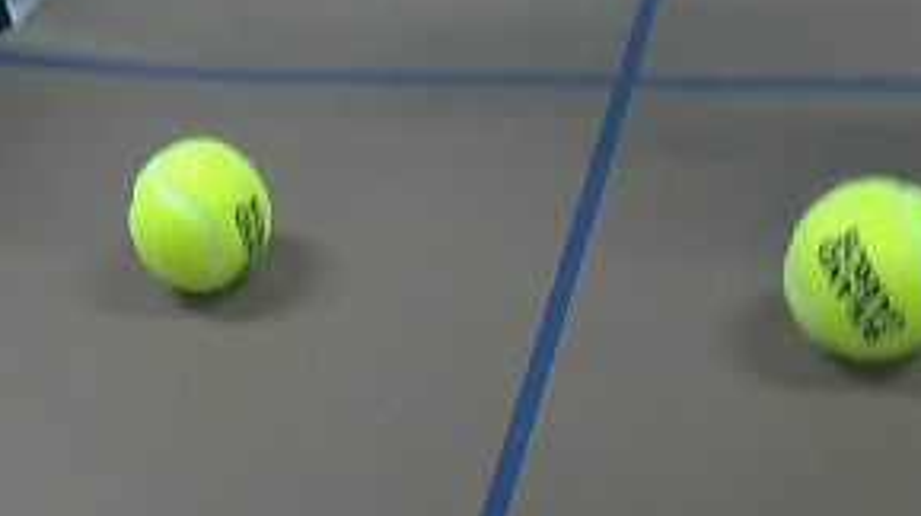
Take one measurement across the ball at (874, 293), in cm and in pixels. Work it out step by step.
True size ≈ 7.3 cm
Opposite edges: (874, 179), (874, 361)
Size in the image = 361 - 179 = 182 px
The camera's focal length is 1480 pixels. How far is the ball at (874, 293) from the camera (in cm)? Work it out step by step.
Distance = focal length × true size / size in the image = 1480 × 7.3 / 182 = 59.4 cm
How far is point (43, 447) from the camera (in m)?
0.660
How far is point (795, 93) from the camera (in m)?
0.772
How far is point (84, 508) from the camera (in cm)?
62.7
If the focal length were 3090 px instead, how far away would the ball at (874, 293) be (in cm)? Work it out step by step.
Distance = focal length × true size / size in the image = 3090 × 7.3 / 182 = 123.9 cm
